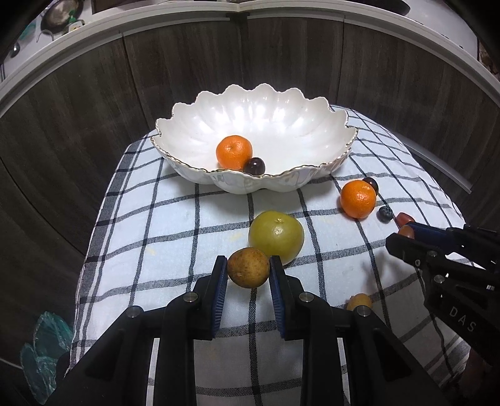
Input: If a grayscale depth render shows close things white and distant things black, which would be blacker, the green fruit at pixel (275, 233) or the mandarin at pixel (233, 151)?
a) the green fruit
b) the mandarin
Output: b) the mandarin
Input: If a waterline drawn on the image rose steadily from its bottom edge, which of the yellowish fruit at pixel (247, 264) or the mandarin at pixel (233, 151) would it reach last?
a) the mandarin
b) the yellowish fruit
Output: a) the mandarin
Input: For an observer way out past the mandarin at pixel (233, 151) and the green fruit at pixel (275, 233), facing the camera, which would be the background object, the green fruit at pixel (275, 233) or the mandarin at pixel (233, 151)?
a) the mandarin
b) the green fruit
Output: b) the green fruit
